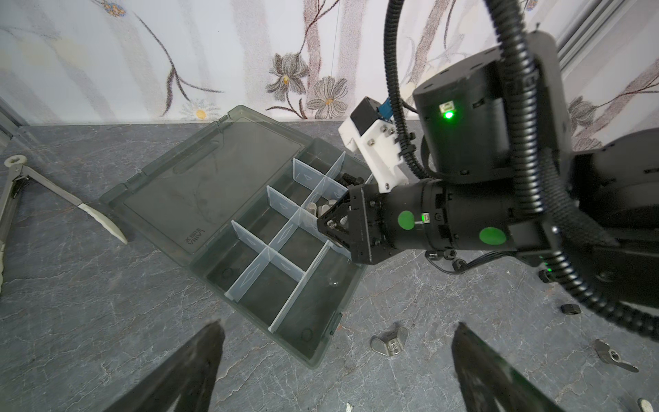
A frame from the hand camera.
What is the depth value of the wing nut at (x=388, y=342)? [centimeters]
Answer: Approximately 31.6 cm
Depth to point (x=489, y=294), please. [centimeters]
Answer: Approximately 38.9 cm
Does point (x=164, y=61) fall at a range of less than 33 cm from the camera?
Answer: No
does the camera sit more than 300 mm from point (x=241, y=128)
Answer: Yes
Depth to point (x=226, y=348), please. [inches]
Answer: Approximately 11.5 in
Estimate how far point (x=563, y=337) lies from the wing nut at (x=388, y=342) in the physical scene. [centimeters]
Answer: Approximately 30.2 cm
